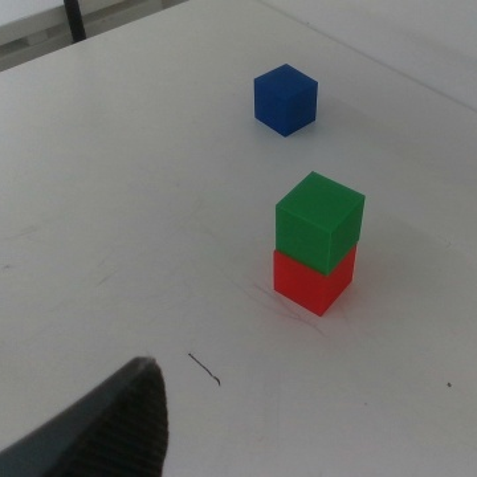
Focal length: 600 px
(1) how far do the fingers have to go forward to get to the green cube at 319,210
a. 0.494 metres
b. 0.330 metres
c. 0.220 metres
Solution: b
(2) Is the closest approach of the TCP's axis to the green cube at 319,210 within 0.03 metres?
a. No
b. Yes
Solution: a
